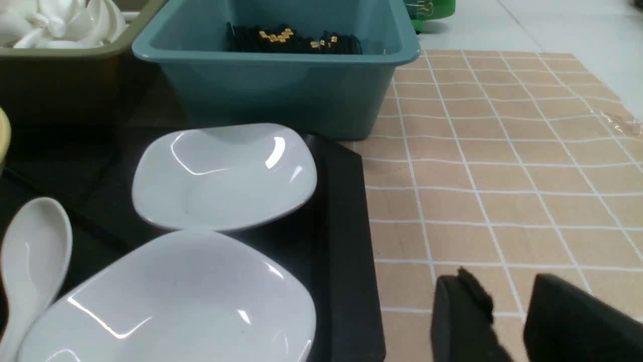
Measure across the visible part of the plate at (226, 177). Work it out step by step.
True size ≈ 13.0 cm
Edges: (132, 187), (316, 170)
Size in pixels = √((316 - 132)² + (187 - 170)²) = 185 px
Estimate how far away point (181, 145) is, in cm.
37.1
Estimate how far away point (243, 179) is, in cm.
37.1
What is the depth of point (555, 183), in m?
0.388
